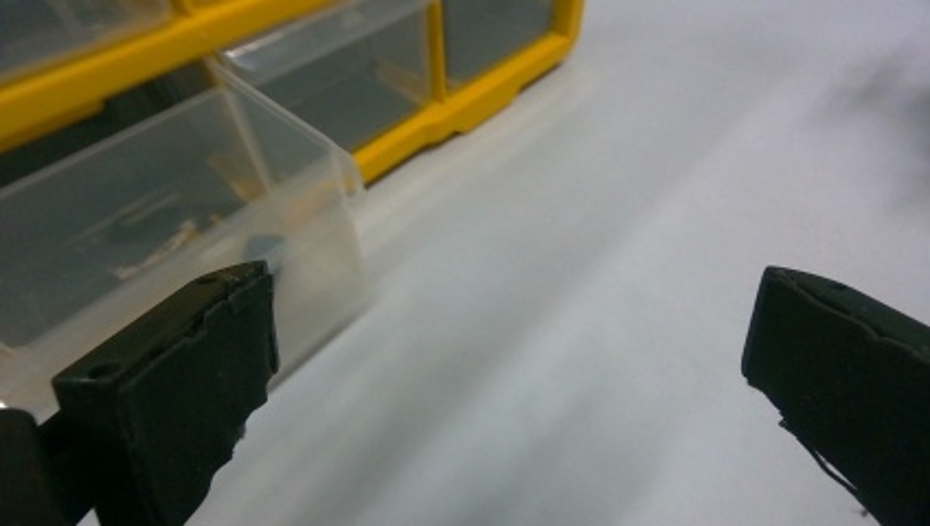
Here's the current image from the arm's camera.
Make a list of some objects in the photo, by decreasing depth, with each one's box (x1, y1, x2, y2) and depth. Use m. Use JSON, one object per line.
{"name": "yellow storage cabinet", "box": [0, 0, 583, 182], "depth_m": 0.259}
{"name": "clear plastic drawer", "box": [222, 0, 430, 151], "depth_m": 0.240}
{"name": "clear plastic drawer", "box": [0, 79, 364, 419], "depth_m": 0.188}

